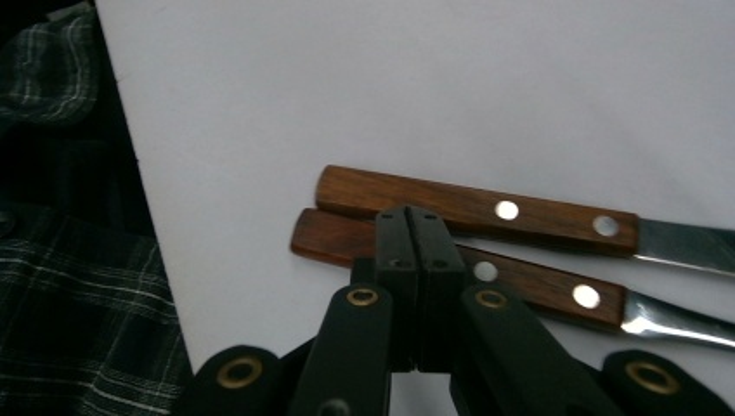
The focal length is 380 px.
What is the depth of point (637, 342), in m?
0.101
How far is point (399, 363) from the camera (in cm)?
7.4
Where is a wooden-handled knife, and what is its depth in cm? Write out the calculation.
Position in the image: (481, 212)
Endpoints: (523, 244), (531, 197)
Apparent size = √((531 - 523)² + (244 - 197)²) = 48 px
Physical size ≈ 1.4 cm
Depth = focal length × physical size / apparent size = 380 × 1.4 / 48 = 11.1 cm
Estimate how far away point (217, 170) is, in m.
0.146
